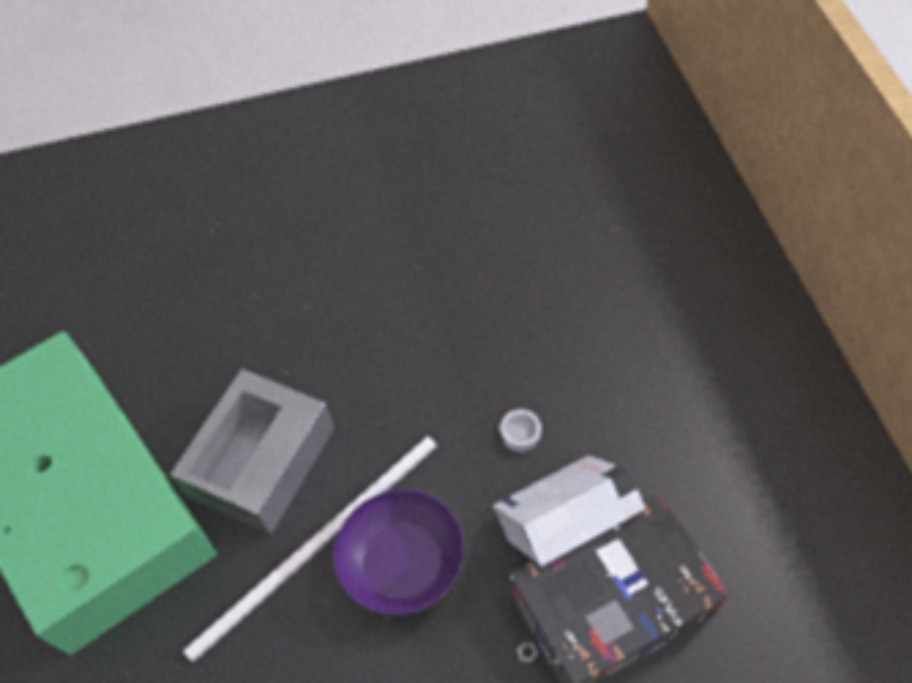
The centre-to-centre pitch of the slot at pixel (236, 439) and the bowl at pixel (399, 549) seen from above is 15.7cm.
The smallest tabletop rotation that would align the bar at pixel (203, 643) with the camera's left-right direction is 44 deg.
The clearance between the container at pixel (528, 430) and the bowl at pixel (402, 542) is 8.2cm.
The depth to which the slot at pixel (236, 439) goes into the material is 3.5cm.
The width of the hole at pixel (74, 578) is 2.0cm.
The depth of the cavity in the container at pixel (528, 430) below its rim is 1.0cm.
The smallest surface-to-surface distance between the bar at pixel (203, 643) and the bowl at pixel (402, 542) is 1.8cm.
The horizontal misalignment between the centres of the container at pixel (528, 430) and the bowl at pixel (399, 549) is 14.5cm.
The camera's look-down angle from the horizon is 58 deg.
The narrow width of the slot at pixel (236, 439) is 3.7cm.
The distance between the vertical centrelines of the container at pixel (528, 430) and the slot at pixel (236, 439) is 22.5cm.
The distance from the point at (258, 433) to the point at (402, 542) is 15.6cm.
